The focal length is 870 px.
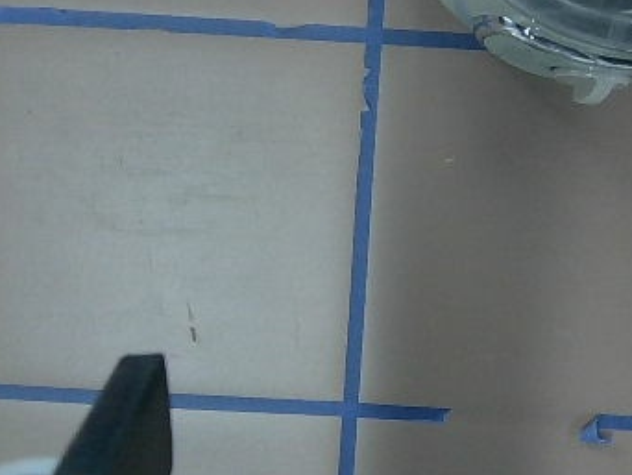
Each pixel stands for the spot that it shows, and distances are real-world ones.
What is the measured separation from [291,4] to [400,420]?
0.847ft

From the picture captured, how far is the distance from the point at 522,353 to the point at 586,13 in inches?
9.25

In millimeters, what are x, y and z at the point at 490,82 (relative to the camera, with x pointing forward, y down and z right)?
(495, -90, 102)

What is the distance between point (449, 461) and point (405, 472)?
0.092 feet

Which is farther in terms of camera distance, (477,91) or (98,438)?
(477,91)

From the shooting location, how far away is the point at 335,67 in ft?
1.630

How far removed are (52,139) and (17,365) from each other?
0.139 meters

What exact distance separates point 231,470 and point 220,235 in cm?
14.7

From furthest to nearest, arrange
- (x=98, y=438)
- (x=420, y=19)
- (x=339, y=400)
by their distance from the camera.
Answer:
1. (x=339, y=400)
2. (x=420, y=19)
3. (x=98, y=438)

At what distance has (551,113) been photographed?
497mm

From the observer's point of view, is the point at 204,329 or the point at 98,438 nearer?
the point at 98,438

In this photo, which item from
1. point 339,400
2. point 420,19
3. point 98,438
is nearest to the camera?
point 98,438

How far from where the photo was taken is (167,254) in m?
0.522

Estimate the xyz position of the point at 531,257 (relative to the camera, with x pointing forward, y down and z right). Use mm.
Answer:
(514, 12, 129)

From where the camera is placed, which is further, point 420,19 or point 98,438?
point 420,19

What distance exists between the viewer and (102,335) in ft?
1.751

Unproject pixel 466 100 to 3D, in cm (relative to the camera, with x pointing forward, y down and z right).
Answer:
(49.7, -8.0, 8.8)

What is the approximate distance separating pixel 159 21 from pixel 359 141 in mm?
134

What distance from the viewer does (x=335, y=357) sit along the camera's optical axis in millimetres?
530

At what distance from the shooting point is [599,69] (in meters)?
0.381

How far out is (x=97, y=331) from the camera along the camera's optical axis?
533 millimetres

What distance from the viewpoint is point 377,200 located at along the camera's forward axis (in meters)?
0.511

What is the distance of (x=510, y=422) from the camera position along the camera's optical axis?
0.534 meters
